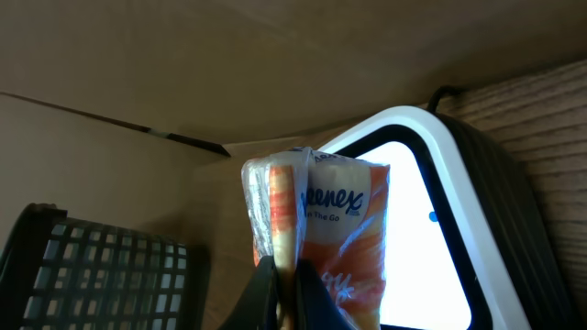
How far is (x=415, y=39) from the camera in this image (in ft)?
0.516

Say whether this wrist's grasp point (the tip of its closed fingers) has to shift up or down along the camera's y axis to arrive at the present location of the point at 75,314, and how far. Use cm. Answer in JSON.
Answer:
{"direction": "down", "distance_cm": 18.0}

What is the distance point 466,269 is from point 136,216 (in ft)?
2.893

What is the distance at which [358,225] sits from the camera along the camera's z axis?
9.8 cm

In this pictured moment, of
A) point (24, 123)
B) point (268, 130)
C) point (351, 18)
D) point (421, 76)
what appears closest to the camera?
point (351, 18)

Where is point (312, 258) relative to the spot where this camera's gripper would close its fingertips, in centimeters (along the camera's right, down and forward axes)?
(0.7, -0.4, 0.0)

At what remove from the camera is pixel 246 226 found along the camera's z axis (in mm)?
440

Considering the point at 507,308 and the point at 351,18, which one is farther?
the point at 351,18

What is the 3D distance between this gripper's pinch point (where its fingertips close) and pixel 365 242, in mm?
27

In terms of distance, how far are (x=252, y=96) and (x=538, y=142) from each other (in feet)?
0.736

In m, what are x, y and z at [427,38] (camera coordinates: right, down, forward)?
(0.071, -0.066, 0.154)

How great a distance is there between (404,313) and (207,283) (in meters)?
0.476

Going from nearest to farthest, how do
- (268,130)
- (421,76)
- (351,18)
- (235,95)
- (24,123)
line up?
(351,18) < (421,76) < (235,95) < (268,130) < (24,123)

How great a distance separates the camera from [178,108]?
16.25 inches

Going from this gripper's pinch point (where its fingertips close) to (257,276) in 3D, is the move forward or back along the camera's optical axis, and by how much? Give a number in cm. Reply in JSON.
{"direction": "back", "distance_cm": 1.7}

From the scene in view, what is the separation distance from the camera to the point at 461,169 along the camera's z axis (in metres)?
0.102

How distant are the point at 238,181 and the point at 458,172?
441mm

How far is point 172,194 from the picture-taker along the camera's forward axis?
0.891 metres

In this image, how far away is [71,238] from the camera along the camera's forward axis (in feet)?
1.473

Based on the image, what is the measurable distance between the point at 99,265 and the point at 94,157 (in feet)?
1.527

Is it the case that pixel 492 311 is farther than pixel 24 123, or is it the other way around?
pixel 24 123

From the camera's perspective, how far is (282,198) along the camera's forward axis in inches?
3.37

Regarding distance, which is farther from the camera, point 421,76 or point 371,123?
point 421,76

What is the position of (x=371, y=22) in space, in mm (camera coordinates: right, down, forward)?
(41, -72, 151)

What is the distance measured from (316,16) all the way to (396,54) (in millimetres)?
54

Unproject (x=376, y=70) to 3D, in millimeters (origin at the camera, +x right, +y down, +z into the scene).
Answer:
(56, -62, 196)

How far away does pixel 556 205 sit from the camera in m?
0.140
